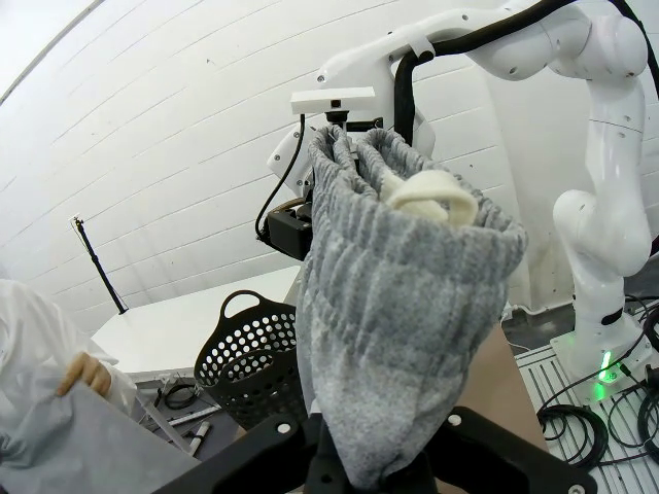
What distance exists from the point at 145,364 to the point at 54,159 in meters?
1.60

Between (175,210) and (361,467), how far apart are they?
200.6 cm

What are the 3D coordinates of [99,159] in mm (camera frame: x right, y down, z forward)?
(-1303, -529, 1807)

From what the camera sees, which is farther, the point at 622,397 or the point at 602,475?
the point at 622,397

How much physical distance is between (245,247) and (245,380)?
1.41m

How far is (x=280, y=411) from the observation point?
0.60m

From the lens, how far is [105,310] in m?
2.25

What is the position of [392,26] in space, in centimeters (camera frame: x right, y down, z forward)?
(29.1, -100.5, 143.5)

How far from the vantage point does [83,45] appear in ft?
5.02

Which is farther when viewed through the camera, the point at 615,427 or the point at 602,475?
the point at 615,427

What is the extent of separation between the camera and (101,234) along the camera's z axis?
201.0cm

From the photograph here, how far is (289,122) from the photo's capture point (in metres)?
1.66

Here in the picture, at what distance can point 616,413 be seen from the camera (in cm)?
53.1

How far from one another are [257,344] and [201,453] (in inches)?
59.59

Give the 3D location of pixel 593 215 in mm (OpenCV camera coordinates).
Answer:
(459, -62, 526)

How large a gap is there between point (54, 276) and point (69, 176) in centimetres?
83.6

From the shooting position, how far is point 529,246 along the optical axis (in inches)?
66.99

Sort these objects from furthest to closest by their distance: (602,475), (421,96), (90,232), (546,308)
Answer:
1. (90,232)
2. (546,308)
3. (421,96)
4. (602,475)

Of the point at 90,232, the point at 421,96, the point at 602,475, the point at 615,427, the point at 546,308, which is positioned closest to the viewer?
the point at 602,475

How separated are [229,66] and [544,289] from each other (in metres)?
1.96

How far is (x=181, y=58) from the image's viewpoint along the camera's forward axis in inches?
61.06

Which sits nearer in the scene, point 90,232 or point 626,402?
point 626,402

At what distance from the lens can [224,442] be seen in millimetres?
1872
